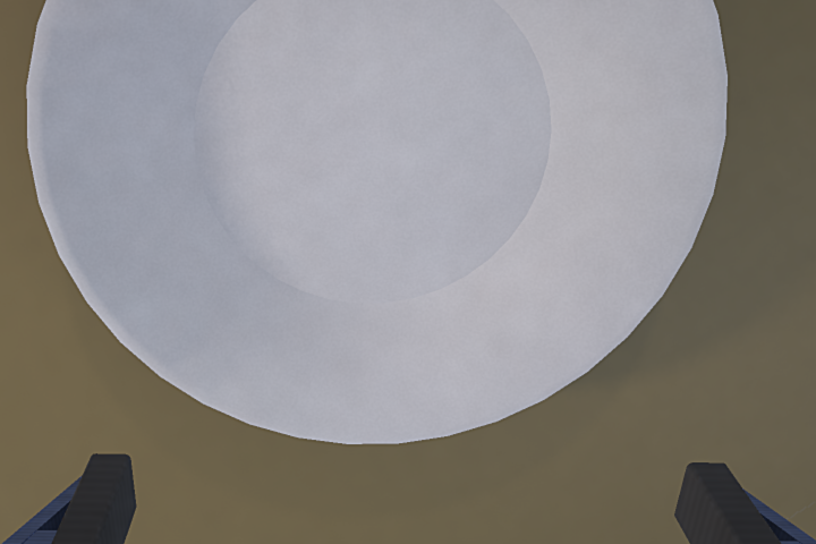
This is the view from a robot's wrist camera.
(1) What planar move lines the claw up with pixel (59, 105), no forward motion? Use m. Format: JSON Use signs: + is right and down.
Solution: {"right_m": -0.073, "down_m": -0.026}
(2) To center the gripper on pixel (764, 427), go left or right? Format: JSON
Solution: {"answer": "right"}
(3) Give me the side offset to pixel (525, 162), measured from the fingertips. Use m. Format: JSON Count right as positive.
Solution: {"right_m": 0.040}
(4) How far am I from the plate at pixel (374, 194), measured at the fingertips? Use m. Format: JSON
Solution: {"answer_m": 0.116}
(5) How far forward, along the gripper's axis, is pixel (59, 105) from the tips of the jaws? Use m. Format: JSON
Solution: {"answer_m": 0.099}
